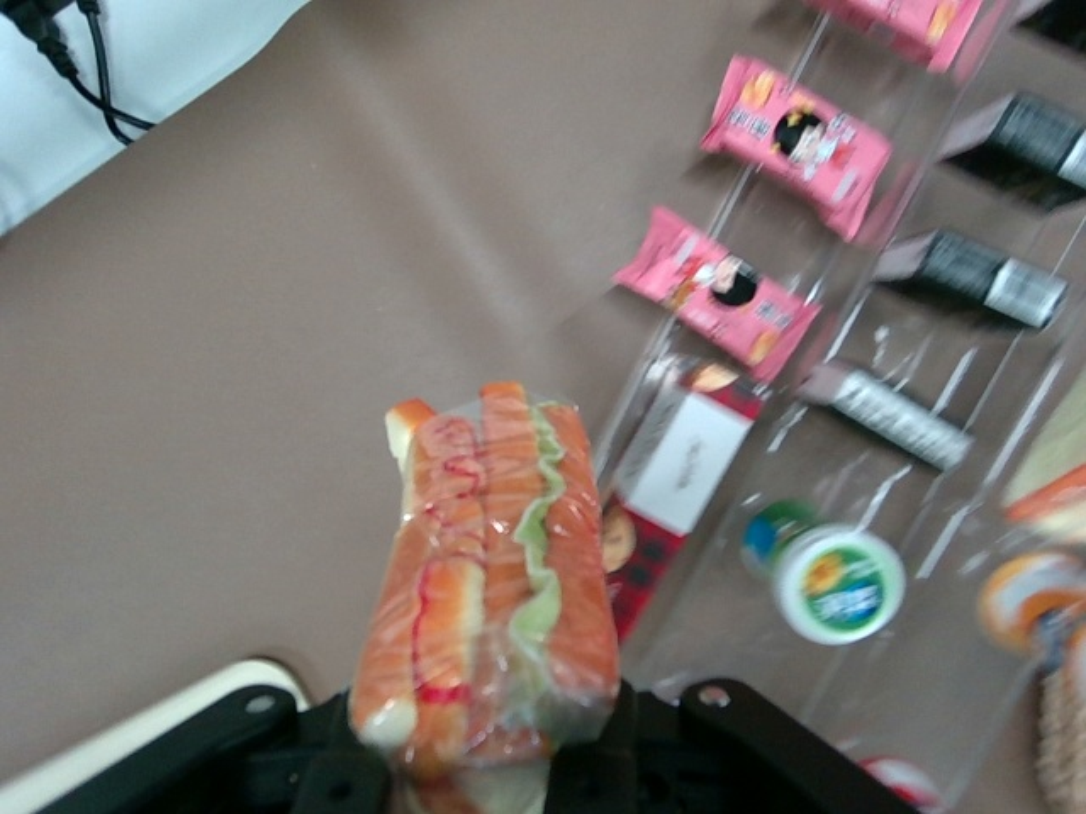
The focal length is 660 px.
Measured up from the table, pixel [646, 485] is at 11.6 cm.
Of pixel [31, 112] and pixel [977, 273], pixel [977, 273] is higher.
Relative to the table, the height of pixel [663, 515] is 11.5 cm.
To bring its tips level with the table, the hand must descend 33.3 cm.
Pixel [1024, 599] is 17.8 cm above the table.
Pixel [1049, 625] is 19.7 cm above the table.
